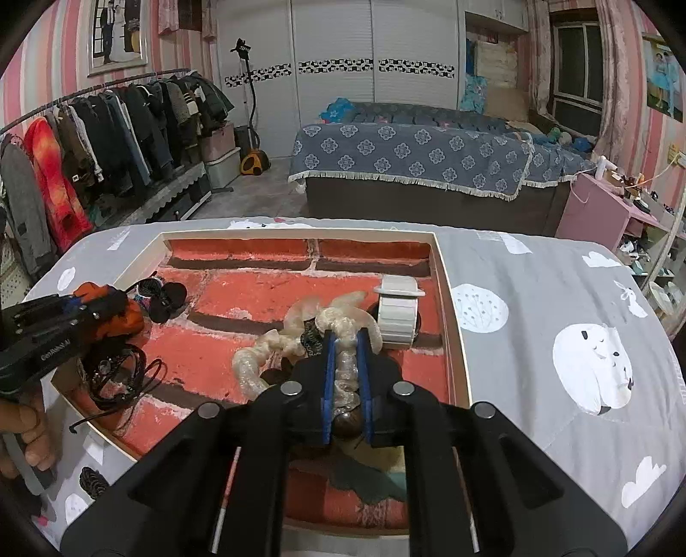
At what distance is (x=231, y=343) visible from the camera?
19.3 cm

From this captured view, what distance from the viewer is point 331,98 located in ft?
8.730

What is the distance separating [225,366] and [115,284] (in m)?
0.174

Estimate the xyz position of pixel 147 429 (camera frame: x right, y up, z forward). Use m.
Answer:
(-0.143, -0.115, 0.128)

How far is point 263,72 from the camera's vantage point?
96.08 inches

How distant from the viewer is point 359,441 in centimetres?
9.9

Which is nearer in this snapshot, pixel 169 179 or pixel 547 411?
pixel 547 411

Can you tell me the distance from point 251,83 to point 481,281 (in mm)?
3251

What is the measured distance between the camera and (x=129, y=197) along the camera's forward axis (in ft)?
4.440

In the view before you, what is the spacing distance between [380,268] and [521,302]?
0.139 metres

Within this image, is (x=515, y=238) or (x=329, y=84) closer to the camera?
(x=515, y=238)

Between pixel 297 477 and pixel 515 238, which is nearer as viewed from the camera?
pixel 297 477

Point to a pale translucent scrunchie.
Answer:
[300,330]

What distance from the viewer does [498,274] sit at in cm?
23.2

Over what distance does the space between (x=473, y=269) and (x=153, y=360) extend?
31.0 cm

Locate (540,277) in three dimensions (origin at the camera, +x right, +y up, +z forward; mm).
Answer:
(208, -5, 221)

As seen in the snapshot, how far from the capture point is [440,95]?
2.471 meters

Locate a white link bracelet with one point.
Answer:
[399,313]

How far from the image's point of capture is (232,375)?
6.69 inches
